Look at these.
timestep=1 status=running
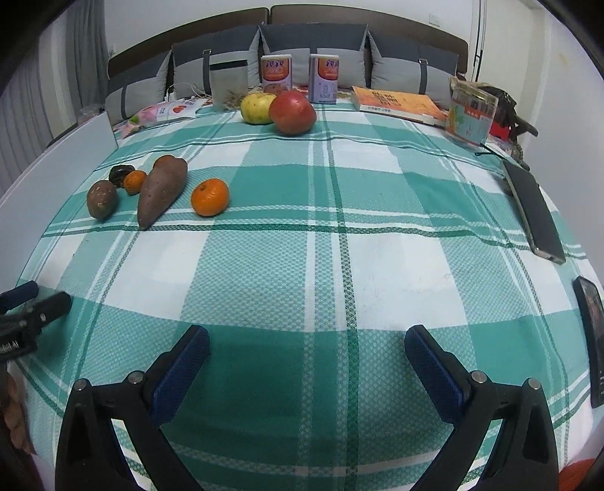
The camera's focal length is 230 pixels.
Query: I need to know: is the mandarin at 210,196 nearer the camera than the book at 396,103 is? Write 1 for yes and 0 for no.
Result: 1
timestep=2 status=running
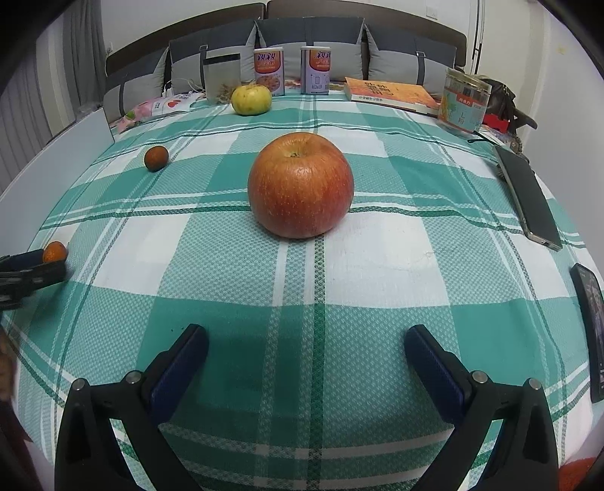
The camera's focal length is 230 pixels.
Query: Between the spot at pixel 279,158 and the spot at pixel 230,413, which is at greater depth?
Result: the spot at pixel 279,158
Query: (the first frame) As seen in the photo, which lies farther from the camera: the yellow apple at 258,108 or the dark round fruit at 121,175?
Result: the yellow apple
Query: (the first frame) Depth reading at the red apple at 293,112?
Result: 10.0 in
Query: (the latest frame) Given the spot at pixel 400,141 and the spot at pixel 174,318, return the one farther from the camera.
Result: the spot at pixel 400,141
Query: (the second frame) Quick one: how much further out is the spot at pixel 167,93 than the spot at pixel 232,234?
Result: 27.5 in
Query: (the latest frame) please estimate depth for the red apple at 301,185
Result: 4.6 in
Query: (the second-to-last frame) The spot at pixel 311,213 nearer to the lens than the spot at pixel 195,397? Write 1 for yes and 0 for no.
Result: 0
